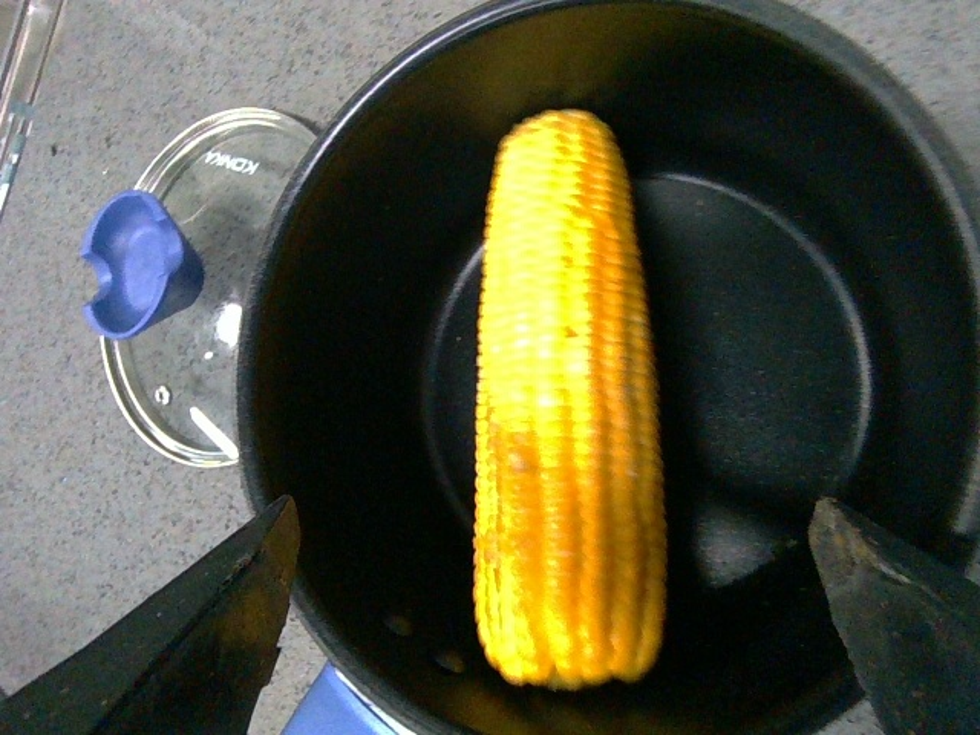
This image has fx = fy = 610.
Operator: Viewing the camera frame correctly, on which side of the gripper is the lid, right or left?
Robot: Left.
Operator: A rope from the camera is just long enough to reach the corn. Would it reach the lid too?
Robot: No.
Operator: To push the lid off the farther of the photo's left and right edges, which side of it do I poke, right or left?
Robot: Left.
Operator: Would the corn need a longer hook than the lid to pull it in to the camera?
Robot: No.
